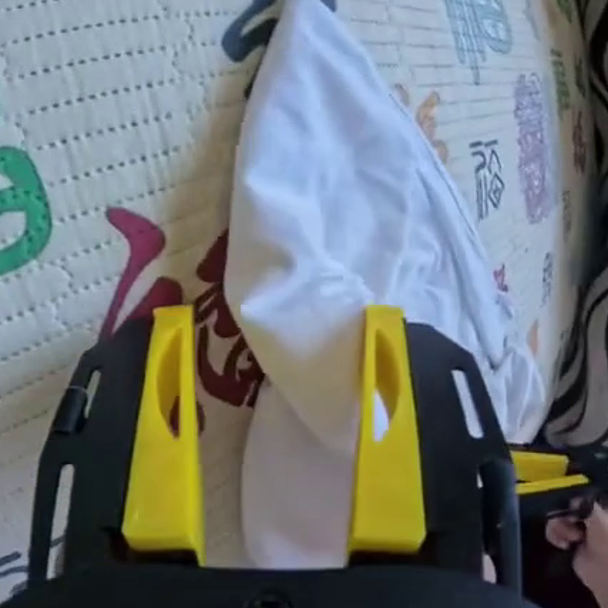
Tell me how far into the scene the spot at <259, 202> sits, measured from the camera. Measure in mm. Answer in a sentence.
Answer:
In this image, the depth of the spot at <259, 202> is roughly 162 mm.
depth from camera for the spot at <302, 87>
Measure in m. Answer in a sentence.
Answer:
In this image, the depth of the spot at <302, 87> is roughly 0.168 m.
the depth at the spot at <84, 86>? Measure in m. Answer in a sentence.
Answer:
The z-distance from the camera to the spot at <84, 86> is 0.125 m.
